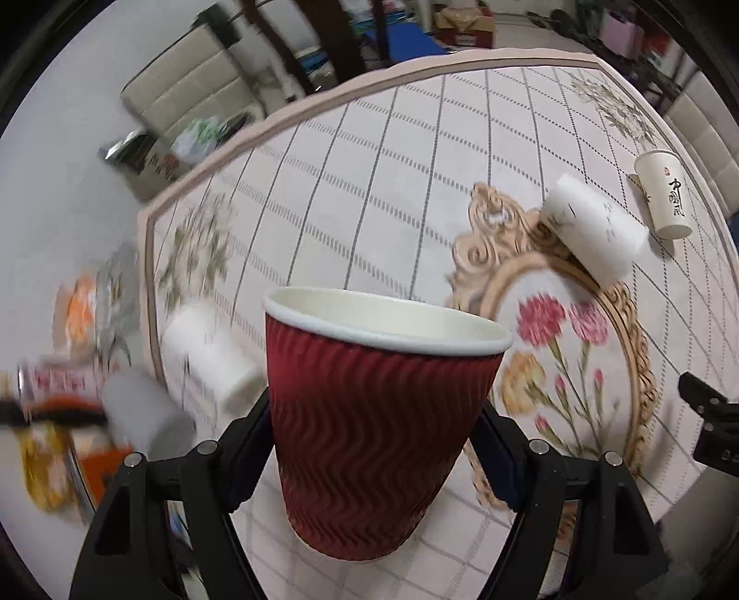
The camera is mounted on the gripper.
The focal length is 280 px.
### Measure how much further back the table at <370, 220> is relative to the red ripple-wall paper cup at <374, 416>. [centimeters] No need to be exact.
18 cm.

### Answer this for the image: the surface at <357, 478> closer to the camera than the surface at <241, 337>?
Yes.

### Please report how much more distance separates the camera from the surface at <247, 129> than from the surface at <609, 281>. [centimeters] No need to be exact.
14 cm.

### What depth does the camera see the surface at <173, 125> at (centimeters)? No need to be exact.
68 cm.

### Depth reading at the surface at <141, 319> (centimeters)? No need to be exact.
29 cm.

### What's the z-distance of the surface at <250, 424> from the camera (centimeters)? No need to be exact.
8 cm.

